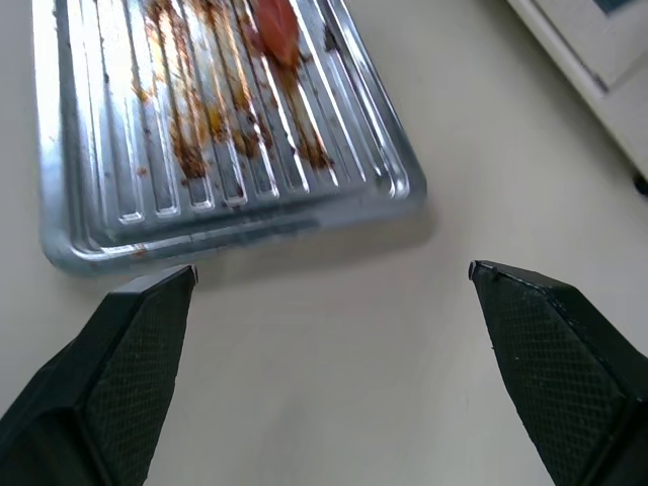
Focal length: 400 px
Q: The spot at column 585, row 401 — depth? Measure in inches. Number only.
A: 2.5
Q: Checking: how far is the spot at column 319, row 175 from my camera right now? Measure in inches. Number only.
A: 6.7
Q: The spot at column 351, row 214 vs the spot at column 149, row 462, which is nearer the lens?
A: spot at column 149, row 462
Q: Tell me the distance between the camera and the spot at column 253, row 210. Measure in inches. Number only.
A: 6.2
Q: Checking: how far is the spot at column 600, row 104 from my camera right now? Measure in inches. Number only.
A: 7.2
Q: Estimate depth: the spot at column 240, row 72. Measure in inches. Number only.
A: 7.4
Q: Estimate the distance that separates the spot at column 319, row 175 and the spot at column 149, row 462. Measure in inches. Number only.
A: 4.9
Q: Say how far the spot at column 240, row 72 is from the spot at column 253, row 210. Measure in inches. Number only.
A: 3.0
